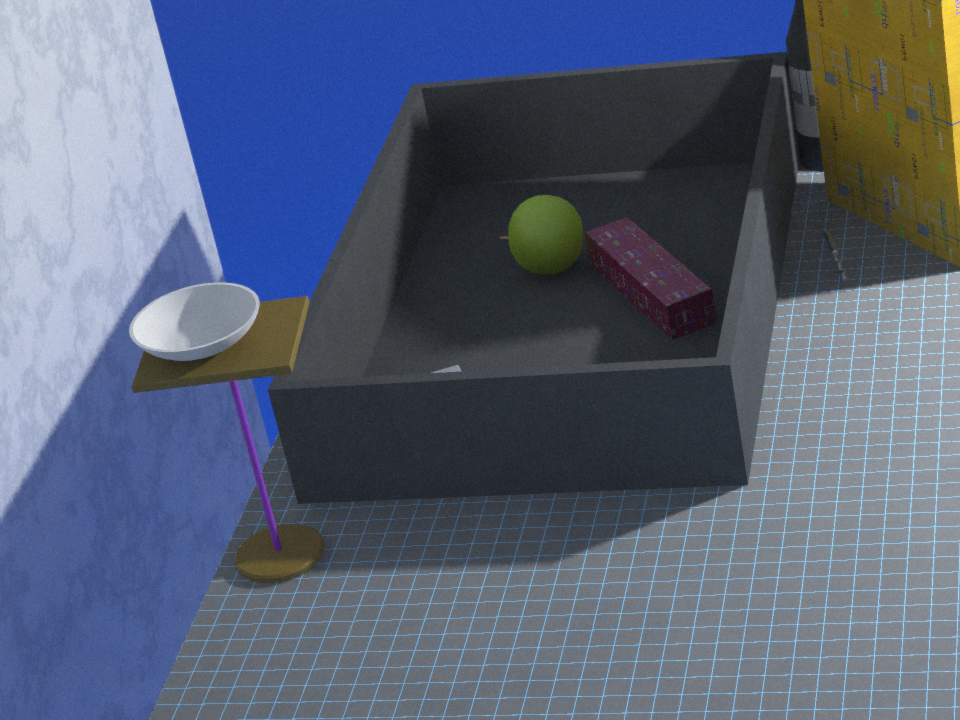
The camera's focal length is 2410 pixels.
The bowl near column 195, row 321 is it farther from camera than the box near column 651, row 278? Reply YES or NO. NO.
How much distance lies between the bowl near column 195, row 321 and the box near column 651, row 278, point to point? It's about 1.6 feet.
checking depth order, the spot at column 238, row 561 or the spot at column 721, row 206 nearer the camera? The spot at column 238, row 561 is nearer.
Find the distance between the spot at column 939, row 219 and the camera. I'd estimate 7.4 feet.
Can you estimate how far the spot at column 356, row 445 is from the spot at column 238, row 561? Close to 0.5 feet.
